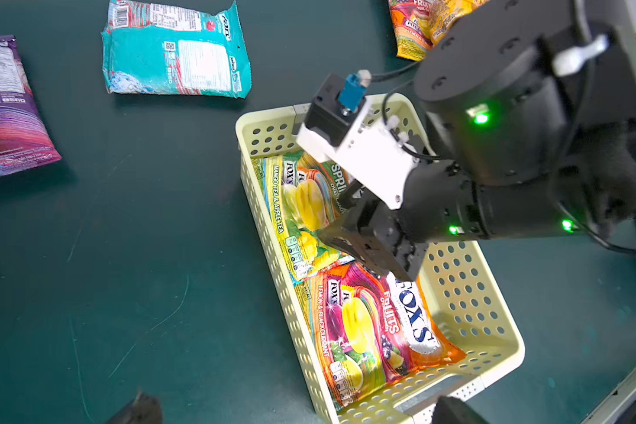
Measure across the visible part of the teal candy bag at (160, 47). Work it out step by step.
Actual size ≈ 16.7 cm
Opposite edges: (103, 46), (245, 49)
Apparent size = √((245 - 103)² + (49 - 46)²) = 142 px
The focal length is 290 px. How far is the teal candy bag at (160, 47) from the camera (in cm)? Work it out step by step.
Depth = focal length · actual size / apparent size = 290 · 16.7 / 142 = 34.1 cm
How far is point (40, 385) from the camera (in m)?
0.250
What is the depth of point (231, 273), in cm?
31.6
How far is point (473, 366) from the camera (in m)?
0.284
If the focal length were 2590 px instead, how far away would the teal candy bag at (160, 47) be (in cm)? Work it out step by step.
Depth = focal length · actual size / apparent size = 2590 · 16.7 / 142 = 304.6 cm
